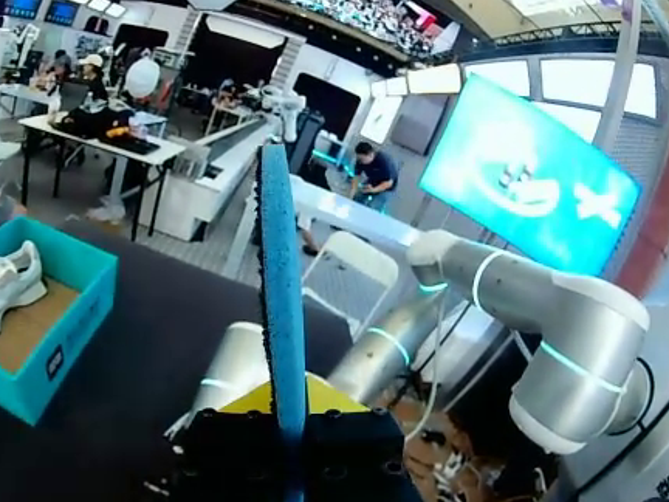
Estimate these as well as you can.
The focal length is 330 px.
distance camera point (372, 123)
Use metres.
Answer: Maybe 6.302 metres.
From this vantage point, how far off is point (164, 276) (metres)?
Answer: Looks like 0.812 metres.
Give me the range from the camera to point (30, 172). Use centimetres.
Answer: Roughly 204.9 centimetres.
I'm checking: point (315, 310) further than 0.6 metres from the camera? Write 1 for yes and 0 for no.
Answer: 1
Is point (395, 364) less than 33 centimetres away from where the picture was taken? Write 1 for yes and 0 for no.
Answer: 0
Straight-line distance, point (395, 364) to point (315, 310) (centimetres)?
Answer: Somewhere around 52.1 centimetres.
